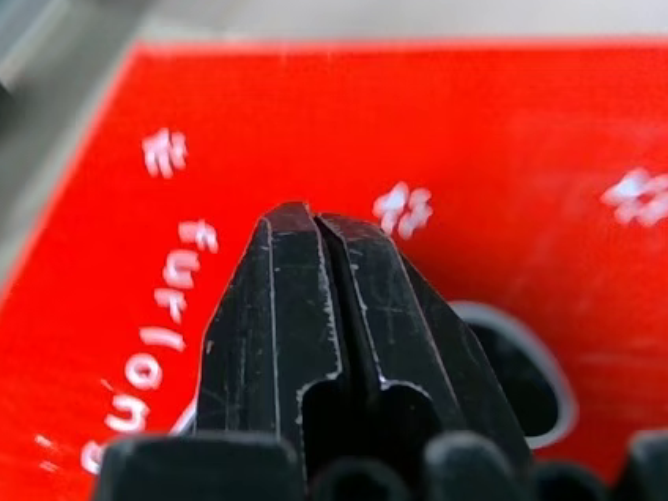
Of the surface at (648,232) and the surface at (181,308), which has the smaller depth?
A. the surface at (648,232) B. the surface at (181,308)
A. the surface at (648,232)

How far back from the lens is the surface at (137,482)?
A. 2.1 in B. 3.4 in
A. 2.1 in

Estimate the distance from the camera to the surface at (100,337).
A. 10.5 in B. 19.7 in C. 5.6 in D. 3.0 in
C. 5.6 in

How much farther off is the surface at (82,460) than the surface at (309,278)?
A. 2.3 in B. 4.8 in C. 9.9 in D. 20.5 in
A. 2.3 in

